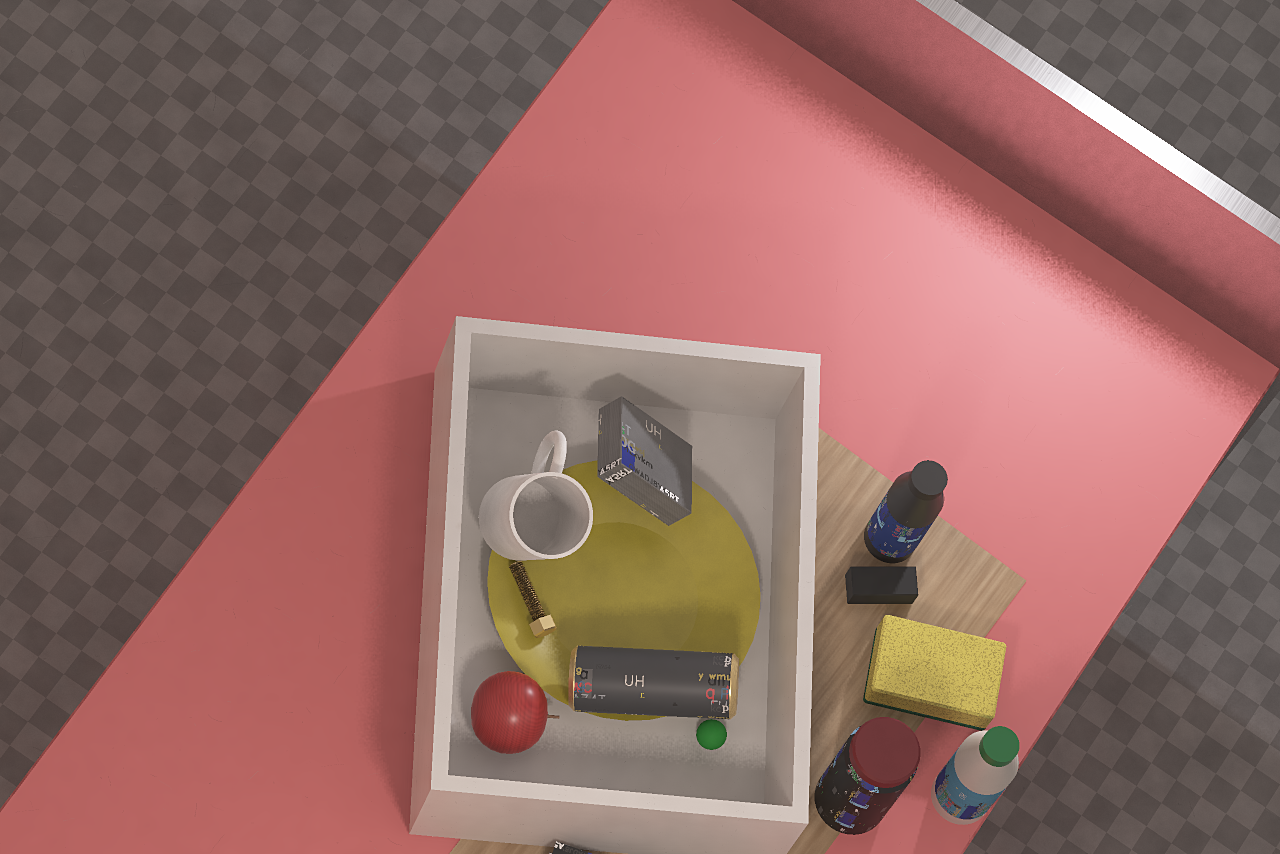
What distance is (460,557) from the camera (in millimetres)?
4341

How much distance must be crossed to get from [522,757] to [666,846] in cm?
13.9

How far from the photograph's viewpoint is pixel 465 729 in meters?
4.29

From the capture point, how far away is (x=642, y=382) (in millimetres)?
4372

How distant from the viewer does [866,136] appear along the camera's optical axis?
4.55 m

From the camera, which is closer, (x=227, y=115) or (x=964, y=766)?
(x=964, y=766)

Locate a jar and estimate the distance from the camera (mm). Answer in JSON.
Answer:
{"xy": [867, 775], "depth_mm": 4192}

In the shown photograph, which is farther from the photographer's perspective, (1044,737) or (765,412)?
(1044,737)

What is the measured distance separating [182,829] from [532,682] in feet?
0.99

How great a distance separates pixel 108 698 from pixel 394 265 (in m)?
1.01

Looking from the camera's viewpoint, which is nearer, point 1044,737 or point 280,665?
point 280,665

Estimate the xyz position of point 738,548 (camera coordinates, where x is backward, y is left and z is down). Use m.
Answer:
(-4.365, -0.081, 0.100)

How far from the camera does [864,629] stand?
14.388 feet

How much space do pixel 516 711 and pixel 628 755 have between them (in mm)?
121

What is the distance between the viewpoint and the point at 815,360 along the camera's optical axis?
433.3 cm

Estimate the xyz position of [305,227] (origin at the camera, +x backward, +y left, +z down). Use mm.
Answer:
(-5165, 324, -193)

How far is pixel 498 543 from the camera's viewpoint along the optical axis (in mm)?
4289

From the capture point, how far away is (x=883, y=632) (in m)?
4.35

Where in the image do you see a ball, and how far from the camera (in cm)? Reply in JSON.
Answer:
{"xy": [711, 734], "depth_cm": 429.9}
